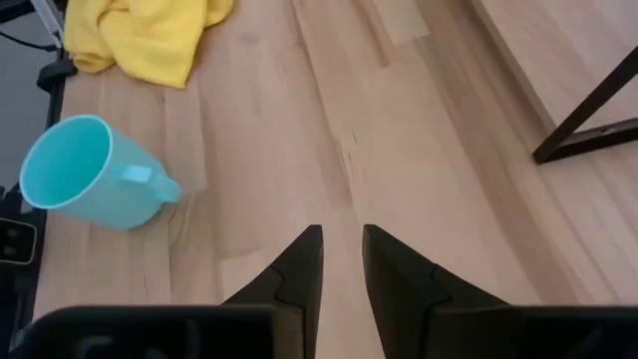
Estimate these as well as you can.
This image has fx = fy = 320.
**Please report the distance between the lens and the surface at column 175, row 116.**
37.9 centimetres.

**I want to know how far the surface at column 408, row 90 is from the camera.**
33.3 centimetres.

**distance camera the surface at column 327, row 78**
35.8 centimetres.

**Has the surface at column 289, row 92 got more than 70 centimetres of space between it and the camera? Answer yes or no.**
No.

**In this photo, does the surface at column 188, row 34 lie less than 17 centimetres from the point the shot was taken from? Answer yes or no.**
No.

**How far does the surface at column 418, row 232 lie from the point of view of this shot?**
27.6 centimetres.

